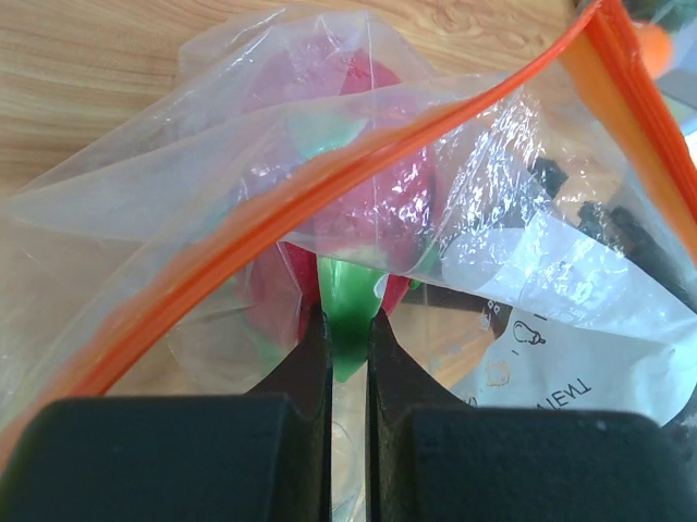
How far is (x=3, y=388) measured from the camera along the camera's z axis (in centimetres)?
14.7

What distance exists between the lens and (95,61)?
0.16m

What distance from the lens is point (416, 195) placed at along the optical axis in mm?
124

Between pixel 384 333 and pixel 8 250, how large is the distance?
135 millimetres

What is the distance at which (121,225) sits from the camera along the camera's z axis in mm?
160

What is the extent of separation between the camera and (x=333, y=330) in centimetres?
12.3

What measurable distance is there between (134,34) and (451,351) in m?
0.27

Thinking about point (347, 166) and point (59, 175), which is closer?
point (347, 166)

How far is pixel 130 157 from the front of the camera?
16.6cm

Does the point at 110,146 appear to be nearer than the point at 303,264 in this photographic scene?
No

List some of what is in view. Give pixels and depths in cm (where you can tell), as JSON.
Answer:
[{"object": "pink fruit", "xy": [365, 190], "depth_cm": 11.8}, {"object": "bag", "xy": [490, 250]}]

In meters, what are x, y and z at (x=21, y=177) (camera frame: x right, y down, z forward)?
(-0.119, -0.031, 0.149)

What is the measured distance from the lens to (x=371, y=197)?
4.67 inches

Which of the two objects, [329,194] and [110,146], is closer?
[329,194]

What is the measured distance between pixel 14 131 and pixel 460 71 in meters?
0.28

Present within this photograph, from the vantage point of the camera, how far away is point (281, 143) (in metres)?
0.12

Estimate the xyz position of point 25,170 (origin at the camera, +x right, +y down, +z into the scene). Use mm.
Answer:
(-118, -34, 150)

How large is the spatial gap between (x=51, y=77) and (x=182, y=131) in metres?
0.05
